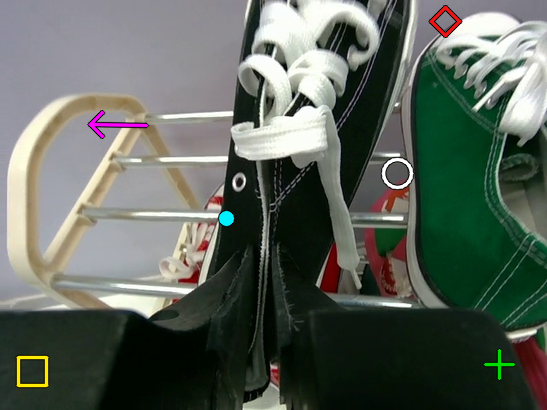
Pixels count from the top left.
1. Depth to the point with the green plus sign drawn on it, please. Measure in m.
The range from the camera to the point with the green plus sign drawn on it is 0.030 meters.
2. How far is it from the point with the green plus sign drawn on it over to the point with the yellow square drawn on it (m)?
The point with the yellow square drawn on it lies at a distance from the point with the green plus sign drawn on it of about 0.043 meters.
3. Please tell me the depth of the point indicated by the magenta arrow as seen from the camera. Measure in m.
The distance between the camera and the point indicated by the magenta arrow comes out to 0.363 meters.
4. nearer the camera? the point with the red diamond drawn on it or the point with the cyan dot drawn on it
Weighing the point with the red diamond drawn on it against the point with the cyan dot drawn on it for camera distance, the nearer is the point with the cyan dot drawn on it.
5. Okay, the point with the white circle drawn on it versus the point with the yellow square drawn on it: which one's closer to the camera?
In the depth comparison of the point with the white circle drawn on it and the point with the yellow square drawn on it, the closer one is the point with the yellow square drawn on it.
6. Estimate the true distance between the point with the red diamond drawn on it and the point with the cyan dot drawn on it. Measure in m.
The distance from the point with the red diamond drawn on it to the point with the cyan dot drawn on it is 0.272 meters.
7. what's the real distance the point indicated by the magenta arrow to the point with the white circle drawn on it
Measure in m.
The estimated distance from the point with the white circle drawn on it to the point indicated by the magenta arrow is 0.352 meters.
